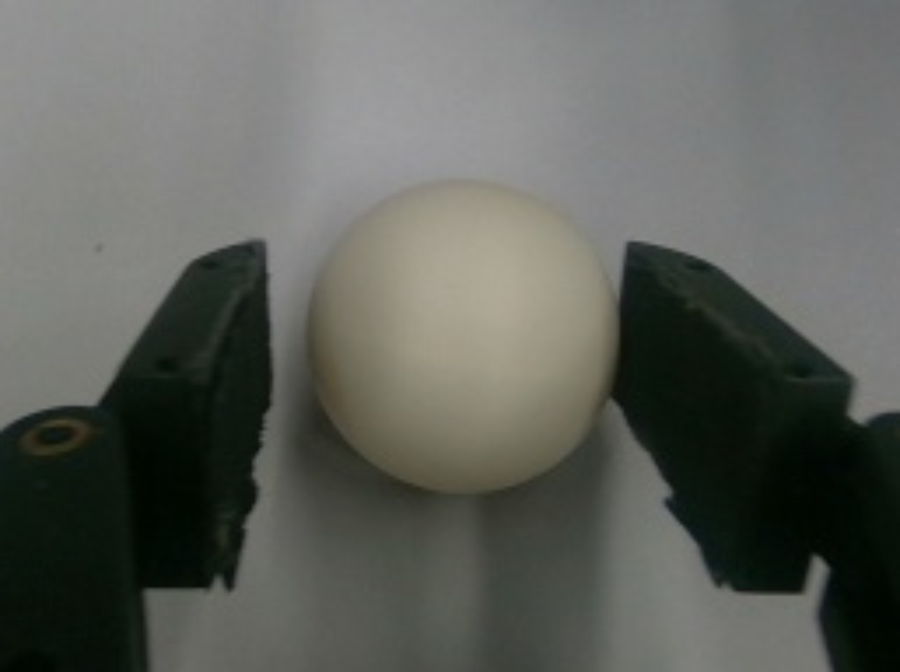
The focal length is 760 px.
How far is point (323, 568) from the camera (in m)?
0.113
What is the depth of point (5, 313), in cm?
12.9
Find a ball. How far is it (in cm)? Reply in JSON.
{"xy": [464, 337], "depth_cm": 8.1}
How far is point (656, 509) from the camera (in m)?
0.113
